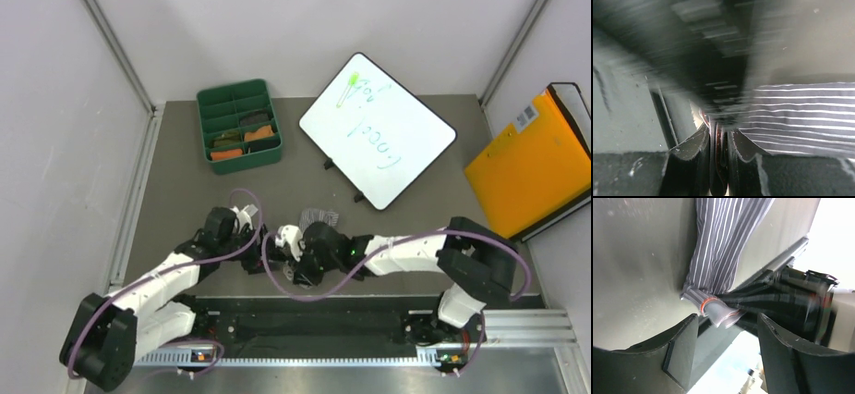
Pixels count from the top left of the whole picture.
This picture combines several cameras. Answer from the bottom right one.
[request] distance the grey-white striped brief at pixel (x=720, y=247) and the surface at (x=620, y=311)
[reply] 0.115 m.
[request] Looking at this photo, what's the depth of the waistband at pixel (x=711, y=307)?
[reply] 0.161 m.
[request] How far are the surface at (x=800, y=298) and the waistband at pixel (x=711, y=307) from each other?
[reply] 0.082 m.
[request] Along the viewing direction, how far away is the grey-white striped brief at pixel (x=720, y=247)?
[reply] 0.178 m.
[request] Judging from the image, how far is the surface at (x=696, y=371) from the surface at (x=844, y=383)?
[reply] 0.282 m.
